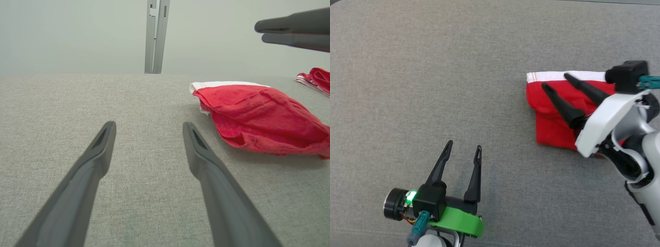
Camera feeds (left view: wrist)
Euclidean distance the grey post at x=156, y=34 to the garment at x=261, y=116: 23 in.
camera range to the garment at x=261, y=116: 9 in.
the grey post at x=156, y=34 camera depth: 26 in.
